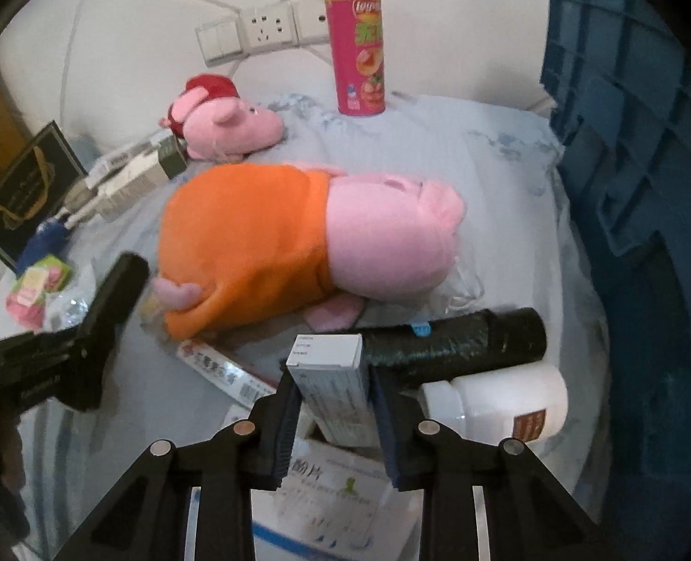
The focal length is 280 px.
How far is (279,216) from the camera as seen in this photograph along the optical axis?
0.142 m

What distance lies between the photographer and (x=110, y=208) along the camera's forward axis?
27.1cm

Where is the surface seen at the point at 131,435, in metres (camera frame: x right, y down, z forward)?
(-0.161, 0.113, 0.145)

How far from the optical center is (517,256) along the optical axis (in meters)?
0.198

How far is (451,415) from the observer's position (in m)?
0.110

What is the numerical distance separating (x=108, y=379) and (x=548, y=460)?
1.091 ft

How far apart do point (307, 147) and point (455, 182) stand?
0.541 ft

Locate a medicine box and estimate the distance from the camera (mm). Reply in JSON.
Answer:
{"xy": [328, 514], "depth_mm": 109}

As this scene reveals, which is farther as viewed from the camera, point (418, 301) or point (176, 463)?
point (418, 301)

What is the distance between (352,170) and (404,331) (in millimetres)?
181

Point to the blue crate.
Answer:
(633, 178)

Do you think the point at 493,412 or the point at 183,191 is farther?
the point at 183,191

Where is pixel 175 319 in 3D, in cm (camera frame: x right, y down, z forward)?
(-9.3, 2.0, 13.4)

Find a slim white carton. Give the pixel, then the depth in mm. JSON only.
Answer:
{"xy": [331, 380], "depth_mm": 99}

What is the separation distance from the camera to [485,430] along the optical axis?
0.106 metres

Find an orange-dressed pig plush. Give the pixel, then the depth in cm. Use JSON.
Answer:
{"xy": [296, 242], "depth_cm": 13.9}

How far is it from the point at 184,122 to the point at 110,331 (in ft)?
0.829

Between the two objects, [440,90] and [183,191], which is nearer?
[183,191]

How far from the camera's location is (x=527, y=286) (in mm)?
183

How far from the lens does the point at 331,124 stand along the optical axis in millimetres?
325

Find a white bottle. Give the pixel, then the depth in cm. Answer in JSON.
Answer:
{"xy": [504, 404], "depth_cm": 10.7}

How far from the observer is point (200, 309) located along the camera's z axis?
13.2 centimetres

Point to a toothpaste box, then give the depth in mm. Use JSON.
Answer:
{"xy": [222, 366], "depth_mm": 146}
